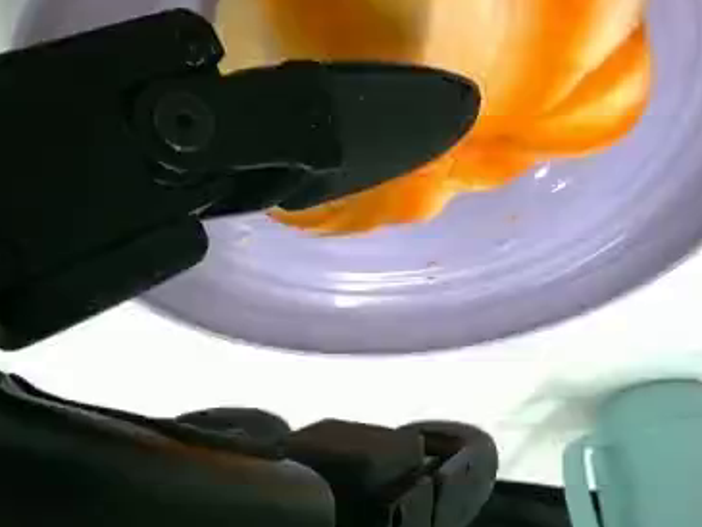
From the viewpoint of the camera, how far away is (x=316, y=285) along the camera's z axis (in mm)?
265

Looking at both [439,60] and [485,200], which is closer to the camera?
[439,60]

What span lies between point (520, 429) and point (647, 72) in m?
0.280

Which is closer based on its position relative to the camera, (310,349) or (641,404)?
(310,349)

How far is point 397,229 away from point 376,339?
1.72 inches

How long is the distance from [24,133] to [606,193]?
0.202m

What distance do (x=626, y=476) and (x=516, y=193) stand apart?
185 mm

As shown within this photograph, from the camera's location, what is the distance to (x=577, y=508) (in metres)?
0.349

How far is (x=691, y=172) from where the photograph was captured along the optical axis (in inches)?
8.84

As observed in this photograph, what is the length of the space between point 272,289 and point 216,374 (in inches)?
3.75

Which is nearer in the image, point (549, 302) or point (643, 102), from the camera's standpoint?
point (643, 102)

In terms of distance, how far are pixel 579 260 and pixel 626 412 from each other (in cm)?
15.0

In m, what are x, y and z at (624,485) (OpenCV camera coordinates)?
(0.131, 0.107, 0.354)

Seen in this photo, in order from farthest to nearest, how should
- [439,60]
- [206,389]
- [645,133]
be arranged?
[206,389], [645,133], [439,60]

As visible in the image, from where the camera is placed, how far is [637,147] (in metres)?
0.227

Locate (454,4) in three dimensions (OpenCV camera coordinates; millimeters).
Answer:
(20, -49, 146)

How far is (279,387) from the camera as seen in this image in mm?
358

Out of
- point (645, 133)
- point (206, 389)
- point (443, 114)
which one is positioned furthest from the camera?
point (206, 389)

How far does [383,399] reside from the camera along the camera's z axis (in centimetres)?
37.4

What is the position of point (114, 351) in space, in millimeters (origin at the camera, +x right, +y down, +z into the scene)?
(-100, 37, 316)

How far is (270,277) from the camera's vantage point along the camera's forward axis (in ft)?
0.848

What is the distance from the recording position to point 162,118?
81 mm

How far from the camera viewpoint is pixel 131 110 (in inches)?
3.17
